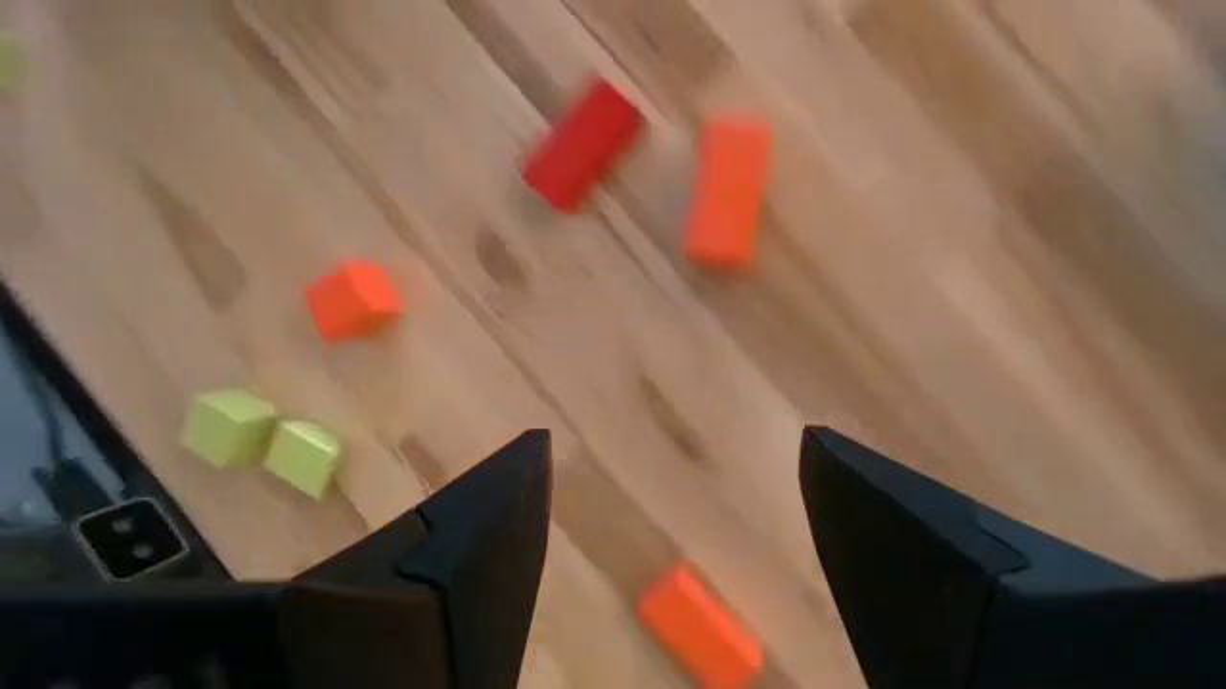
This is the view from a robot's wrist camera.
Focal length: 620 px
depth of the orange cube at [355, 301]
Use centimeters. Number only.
30.9
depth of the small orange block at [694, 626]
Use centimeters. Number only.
30.4
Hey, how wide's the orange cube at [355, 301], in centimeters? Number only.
4.3
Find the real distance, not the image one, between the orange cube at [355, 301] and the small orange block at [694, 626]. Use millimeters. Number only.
233
